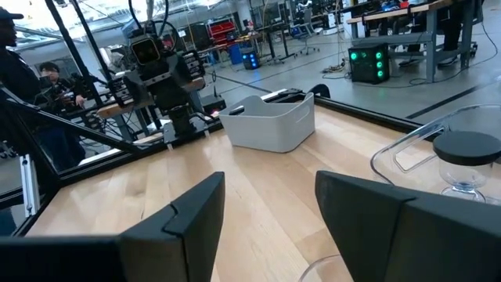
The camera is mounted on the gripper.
<question>If the end effector travels 0.2m straight along where it's pointed, does it stop short of the black round cap @ (465, 148)?</question>
<answer>nope</answer>
<question>Sideways move to line up with the black round cap @ (465, 148), please. [m]</question>
<answer>right by 0.173m</answer>
